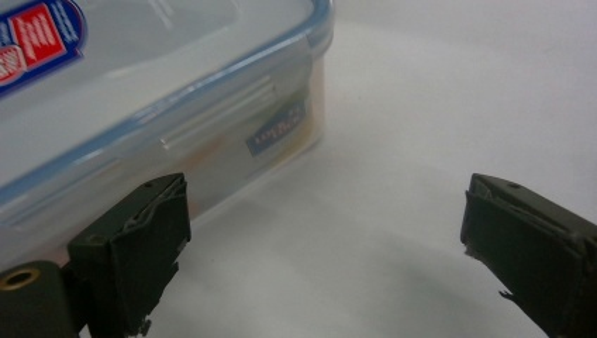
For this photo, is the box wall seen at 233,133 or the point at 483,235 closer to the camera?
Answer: That would be the point at 483,235.
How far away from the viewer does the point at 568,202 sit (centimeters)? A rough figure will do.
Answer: 13 cm or so.
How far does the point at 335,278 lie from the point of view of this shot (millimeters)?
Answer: Around 125 mm.
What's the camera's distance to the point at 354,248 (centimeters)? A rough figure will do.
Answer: Somewhere near 13 cm.
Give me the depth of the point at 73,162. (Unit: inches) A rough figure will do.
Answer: It's 3 in away.
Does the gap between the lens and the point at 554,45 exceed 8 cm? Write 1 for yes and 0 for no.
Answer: 1
